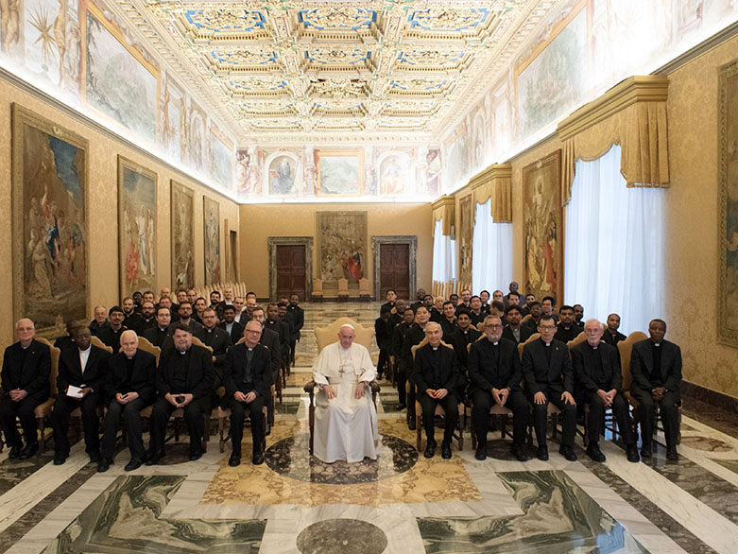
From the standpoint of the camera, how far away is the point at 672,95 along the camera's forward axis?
24.6 feet

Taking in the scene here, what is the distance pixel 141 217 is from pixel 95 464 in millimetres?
8391

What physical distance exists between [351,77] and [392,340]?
11.0m

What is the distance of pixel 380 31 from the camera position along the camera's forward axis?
12.8m

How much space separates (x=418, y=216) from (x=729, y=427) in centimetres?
1951

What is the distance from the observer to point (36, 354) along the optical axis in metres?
5.28

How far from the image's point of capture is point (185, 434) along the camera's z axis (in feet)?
20.0

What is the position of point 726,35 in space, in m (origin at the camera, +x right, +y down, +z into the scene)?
(4.48, -3.03, 6.42)

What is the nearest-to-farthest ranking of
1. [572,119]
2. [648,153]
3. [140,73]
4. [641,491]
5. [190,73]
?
1. [641,491]
2. [648,153]
3. [572,119]
4. [140,73]
5. [190,73]

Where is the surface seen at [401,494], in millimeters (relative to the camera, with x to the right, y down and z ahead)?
(286, 1988, 4460)

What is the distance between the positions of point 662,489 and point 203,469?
14.4ft

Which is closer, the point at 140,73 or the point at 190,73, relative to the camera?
the point at 140,73

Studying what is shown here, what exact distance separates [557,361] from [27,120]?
8.44m

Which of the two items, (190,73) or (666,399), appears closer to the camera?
(666,399)

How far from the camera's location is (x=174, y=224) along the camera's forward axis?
1450 cm

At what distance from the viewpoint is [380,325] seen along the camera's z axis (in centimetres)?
991

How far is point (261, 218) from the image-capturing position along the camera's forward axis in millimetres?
24259

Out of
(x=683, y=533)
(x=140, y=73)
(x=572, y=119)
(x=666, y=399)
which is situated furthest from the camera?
(x=140, y=73)

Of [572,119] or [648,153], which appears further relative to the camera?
[572,119]

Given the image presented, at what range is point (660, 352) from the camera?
5749 millimetres

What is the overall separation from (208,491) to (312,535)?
1.30 m

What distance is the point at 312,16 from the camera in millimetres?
12087

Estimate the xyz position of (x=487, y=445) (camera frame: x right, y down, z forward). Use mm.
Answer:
(1345, 1938, 5671)
